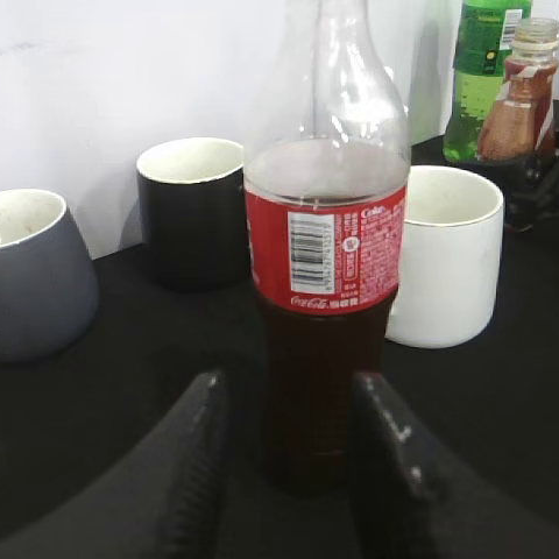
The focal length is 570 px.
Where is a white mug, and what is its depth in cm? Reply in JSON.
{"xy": [452, 238], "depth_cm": 31.1}
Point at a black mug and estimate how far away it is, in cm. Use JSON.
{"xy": [193, 216], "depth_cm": 38.4}
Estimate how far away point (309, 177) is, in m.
0.186
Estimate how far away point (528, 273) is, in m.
0.407
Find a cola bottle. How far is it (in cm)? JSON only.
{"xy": [325, 144], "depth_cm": 18.4}
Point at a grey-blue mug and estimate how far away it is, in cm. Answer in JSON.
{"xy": [12, 267], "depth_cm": 31.9}
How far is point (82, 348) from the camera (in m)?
0.360
